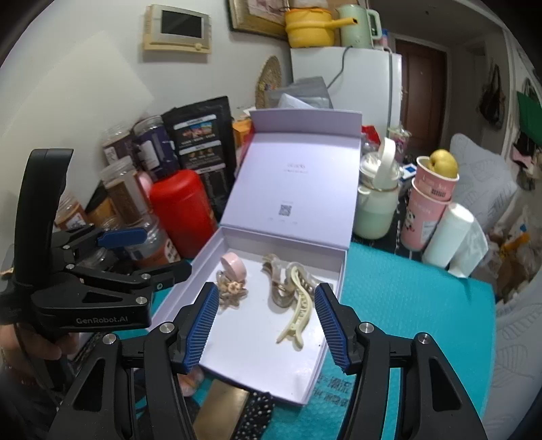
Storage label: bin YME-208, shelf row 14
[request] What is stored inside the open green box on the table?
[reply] The open box is actually pale lavender and white, and it holds a few small items that look like hair accessories.
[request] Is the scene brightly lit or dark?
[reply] The scene is brightly lit, with the pale wall and box looking very light.
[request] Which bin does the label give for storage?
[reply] The label gives bin YME-208.
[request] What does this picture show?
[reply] A black gripper reaches over a cluttered table with a blue-green cover, where an open pale box holds a few small accessories among jars, canisters and other household items.
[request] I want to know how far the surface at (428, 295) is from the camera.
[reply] ~261 mm
